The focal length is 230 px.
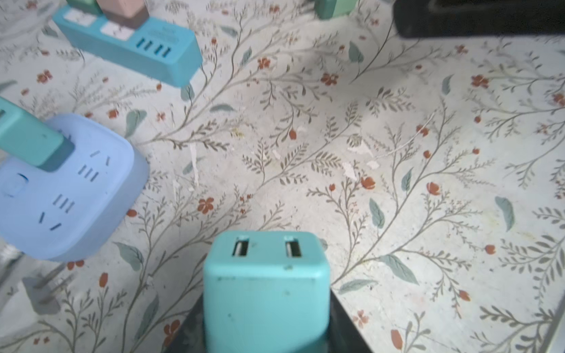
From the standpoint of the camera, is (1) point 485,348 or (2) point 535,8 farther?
(1) point 485,348

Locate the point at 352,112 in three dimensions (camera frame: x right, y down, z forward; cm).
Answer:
(7.0, -6.1, 23.8)

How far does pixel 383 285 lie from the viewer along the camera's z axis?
182 mm

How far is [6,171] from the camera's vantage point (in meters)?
0.160

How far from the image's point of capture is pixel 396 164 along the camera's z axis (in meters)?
0.220

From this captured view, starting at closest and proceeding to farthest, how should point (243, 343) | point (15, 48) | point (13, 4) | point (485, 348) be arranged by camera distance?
point (243, 343)
point (485, 348)
point (15, 48)
point (13, 4)

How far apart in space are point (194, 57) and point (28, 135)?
153mm

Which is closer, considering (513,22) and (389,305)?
(513,22)

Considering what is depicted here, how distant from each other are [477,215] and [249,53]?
0.265 m

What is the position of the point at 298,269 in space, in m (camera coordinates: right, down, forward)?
(0.005, 0.026, 0.070)

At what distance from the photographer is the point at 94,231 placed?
0.521ft

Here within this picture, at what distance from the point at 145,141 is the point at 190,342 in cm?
19.5

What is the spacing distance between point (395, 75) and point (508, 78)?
123 mm

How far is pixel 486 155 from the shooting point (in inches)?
9.03

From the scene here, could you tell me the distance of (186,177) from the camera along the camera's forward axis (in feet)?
0.661

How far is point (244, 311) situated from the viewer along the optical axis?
7.0cm

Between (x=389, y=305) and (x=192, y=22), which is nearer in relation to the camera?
(x=389, y=305)

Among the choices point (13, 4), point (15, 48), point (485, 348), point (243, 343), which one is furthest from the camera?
point (13, 4)

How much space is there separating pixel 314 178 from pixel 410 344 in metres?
0.129

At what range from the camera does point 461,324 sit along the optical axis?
17.6 centimetres

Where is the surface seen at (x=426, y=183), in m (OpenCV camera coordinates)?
(0.127, 0.005, 0.215)

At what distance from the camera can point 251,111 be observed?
0.232m

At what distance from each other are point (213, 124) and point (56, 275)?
0.555 ft
